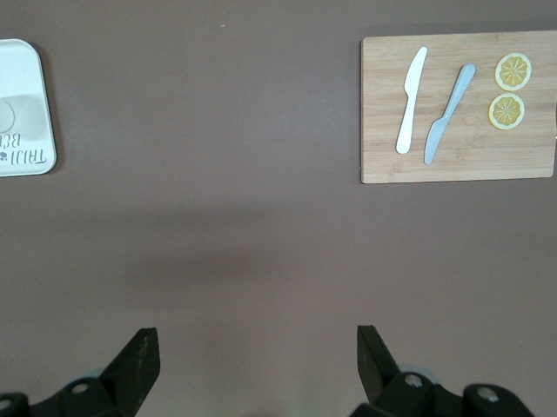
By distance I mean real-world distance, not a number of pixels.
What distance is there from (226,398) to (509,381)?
55.4 centimetres

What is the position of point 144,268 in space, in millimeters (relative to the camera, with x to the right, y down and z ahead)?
(-249, 109, 617)

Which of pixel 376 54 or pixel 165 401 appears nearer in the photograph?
pixel 376 54

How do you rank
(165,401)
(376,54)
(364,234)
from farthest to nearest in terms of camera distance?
(165,401)
(364,234)
(376,54)

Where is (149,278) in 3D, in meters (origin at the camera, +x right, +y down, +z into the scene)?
(-0.243, 0.127, 0.620)

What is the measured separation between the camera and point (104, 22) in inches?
21.71

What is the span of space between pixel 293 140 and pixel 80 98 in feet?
1.219

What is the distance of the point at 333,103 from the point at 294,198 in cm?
17.5

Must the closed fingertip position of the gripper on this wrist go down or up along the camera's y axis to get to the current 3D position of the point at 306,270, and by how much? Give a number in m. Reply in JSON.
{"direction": "down", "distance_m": 0.051}

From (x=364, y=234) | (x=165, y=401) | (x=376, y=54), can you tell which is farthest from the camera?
(x=165, y=401)

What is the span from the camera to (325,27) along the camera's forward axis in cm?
55.2

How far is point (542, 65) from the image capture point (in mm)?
547

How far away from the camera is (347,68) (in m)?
0.561

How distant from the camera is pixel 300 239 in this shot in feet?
1.993

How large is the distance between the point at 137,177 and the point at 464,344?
68.3cm

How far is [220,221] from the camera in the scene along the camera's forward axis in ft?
1.978

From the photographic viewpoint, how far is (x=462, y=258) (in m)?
0.612

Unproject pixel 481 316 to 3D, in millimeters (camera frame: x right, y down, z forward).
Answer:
(379, 202, 629)

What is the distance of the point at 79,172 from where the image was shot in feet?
1.936

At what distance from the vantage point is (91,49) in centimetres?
55.8

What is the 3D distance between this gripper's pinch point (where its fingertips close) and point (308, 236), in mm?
447

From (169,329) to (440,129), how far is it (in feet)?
1.994

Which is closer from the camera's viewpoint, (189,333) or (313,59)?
(313,59)

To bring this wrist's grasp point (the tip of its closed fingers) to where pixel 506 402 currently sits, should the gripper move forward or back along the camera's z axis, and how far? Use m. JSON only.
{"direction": "back", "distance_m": 0.073}

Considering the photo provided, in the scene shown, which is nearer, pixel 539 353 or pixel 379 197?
pixel 379 197

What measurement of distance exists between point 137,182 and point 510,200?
2.172 feet

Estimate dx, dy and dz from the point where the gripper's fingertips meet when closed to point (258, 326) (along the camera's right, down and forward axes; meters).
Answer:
(-0.032, 0.160, 0.470)
